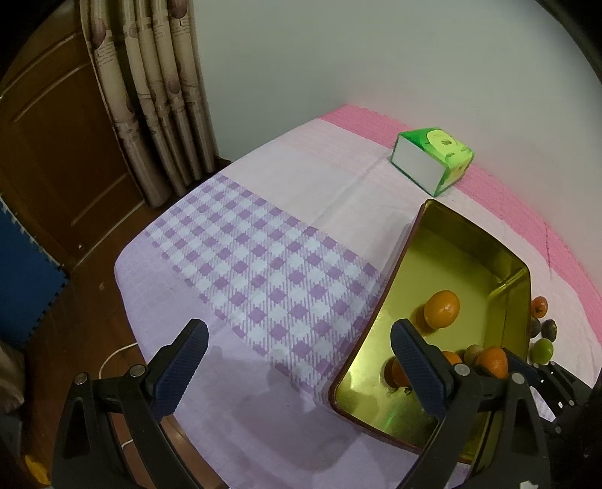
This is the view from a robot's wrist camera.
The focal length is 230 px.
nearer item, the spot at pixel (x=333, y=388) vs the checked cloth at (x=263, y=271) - The spot at pixel (x=333, y=388)
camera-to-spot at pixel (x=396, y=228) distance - 0.261 m
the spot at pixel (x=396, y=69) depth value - 0.345 m
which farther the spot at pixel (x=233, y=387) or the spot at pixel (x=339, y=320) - The spot at pixel (x=339, y=320)
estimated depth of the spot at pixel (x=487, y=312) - 0.201 m
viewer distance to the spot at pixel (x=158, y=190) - 0.864 m
